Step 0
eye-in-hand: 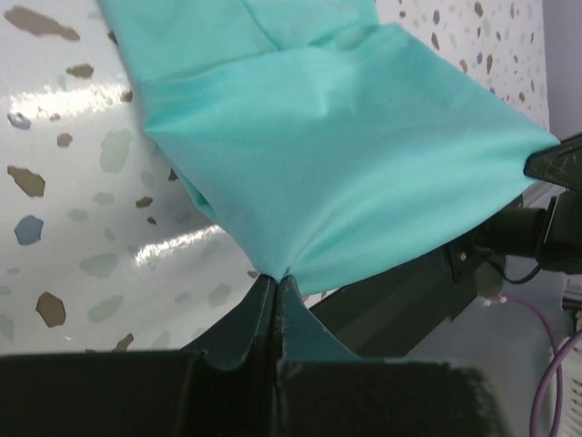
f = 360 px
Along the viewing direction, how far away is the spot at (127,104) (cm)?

20.9 cm

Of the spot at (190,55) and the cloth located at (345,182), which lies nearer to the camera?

the cloth located at (345,182)

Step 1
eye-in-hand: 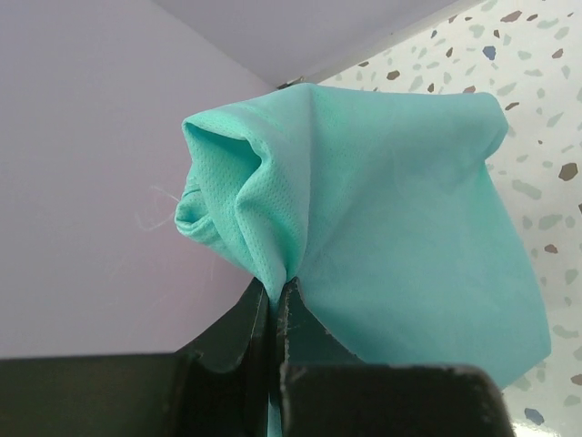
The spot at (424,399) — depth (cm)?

3.1 cm

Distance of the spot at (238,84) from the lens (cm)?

57.8 cm

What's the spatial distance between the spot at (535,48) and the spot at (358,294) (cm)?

39.7 cm

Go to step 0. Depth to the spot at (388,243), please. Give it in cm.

16.6 cm

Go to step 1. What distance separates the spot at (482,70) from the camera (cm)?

42.0 cm

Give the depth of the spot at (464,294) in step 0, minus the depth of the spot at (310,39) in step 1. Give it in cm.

-8.3 cm

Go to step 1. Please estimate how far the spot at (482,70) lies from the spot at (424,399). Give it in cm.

48.4 cm

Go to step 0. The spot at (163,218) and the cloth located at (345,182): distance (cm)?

12.7 cm

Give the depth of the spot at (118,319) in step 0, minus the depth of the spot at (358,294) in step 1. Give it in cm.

5.5 cm

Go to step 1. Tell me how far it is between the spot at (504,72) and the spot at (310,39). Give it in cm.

27.5 cm

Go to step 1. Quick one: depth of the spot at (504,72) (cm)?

40.4 cm

